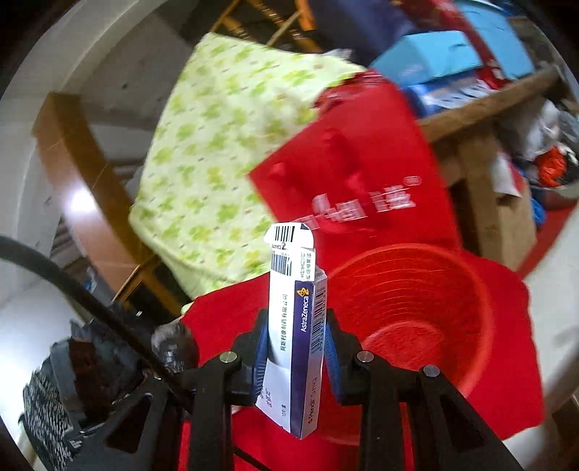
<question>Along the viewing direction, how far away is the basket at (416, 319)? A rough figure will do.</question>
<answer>~29 cm</answer>
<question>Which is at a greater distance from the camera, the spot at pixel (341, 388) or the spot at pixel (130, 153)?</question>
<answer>The spot at pixel (130, 153)</answer>
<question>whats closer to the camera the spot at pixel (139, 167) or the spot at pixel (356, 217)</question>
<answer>The spot at pixel (356, 217)</answer>
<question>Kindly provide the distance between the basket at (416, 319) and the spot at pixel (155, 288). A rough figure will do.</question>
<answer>~129 cm</answer>
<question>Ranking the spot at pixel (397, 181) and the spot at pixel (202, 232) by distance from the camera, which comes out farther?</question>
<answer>The spot at pixel (202, 232)</answer>
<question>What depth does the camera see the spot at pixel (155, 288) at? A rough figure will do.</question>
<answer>~111 cm</answer>
